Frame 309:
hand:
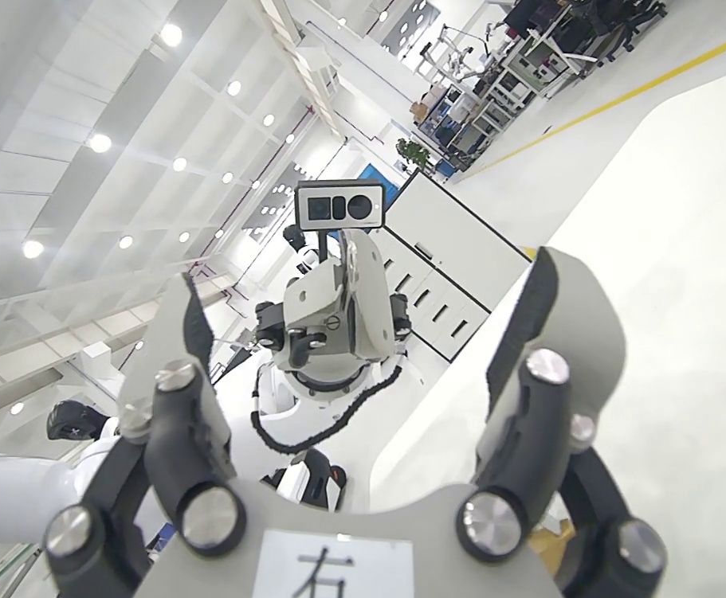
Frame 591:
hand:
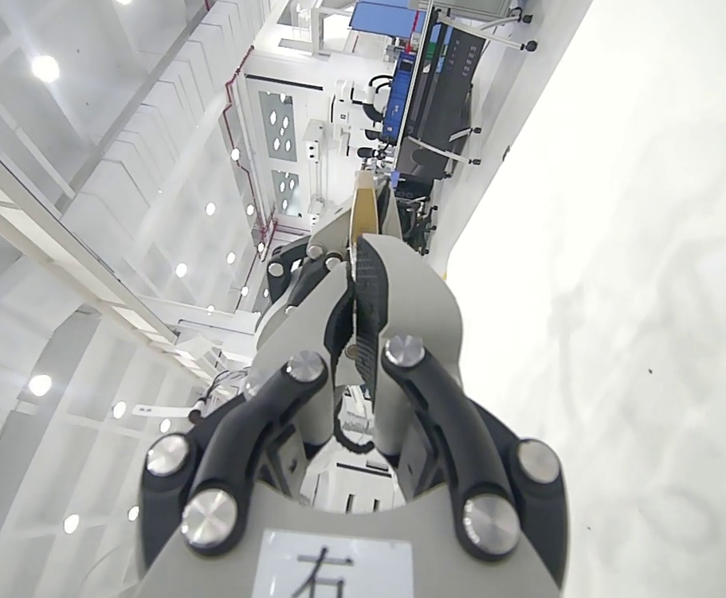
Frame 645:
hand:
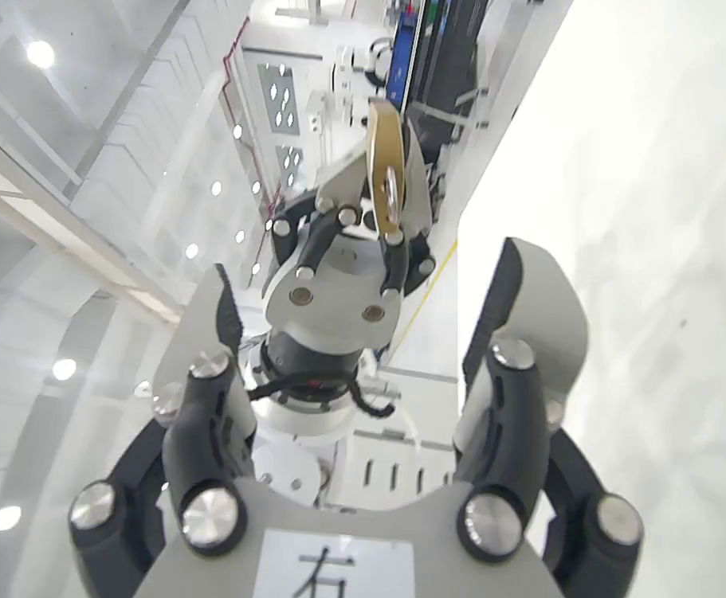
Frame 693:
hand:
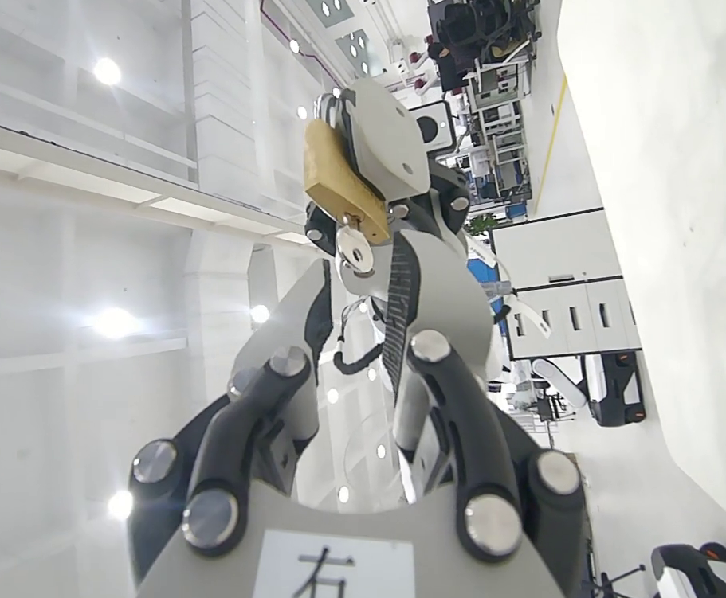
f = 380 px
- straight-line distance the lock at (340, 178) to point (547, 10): 4.7 m
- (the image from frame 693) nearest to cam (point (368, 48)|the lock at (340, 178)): the lock at (340, 178)
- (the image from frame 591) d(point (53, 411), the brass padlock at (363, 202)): 4.5 m
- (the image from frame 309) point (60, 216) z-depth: 3.6 m
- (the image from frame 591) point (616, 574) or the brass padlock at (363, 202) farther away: point (616, 574)
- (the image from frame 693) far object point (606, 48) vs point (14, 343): point (14, 343)
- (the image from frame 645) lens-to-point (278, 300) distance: 0.2 m
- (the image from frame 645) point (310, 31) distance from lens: 5.5 m
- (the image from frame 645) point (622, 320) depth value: 0.3 m
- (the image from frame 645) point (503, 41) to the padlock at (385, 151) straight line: 3.6 m
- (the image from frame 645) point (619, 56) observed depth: 0.3 m
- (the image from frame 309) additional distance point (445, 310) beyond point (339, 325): 2.0 m
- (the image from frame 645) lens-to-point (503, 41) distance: 2.9 m
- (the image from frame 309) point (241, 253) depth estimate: 6.0 m
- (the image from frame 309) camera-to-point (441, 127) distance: 5.4 m
